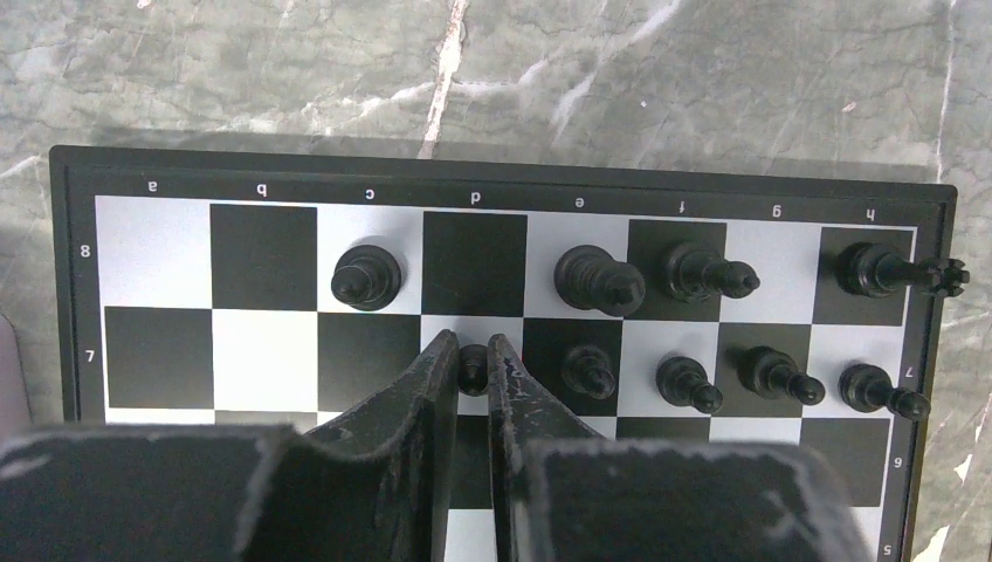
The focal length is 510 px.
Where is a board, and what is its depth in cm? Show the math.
Pixel: (212, 336)
Endpoints: (60, 328), (933, 374)
Apparent size = √((933 − 60)² + (374 − 328)²) = 874 px
Physical size ≈ 28.0 cm
Distance = focal length × physical size ÷ apparent size = 510 × 28.0 ÷ 874 = 16.3 cm
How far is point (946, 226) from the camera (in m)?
0.16
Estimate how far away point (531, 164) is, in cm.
15.5
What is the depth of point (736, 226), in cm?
15.9
